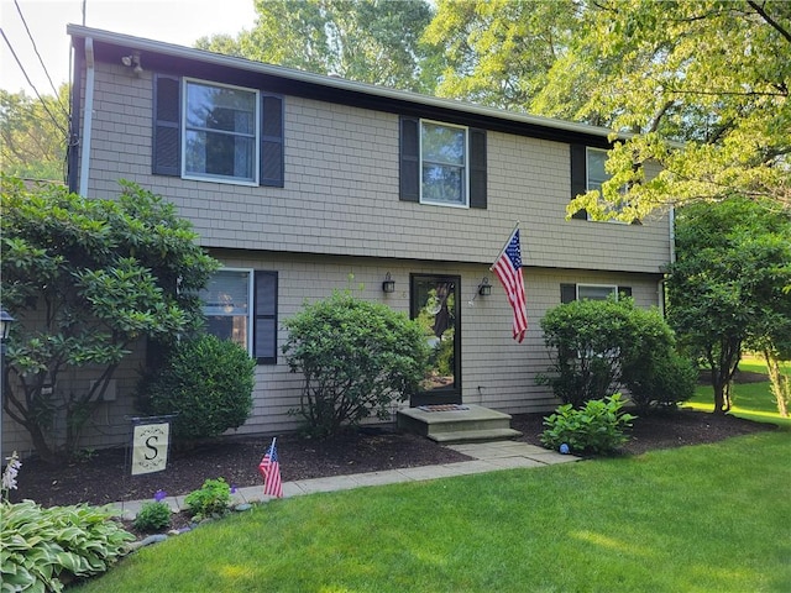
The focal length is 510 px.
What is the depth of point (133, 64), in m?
6.359
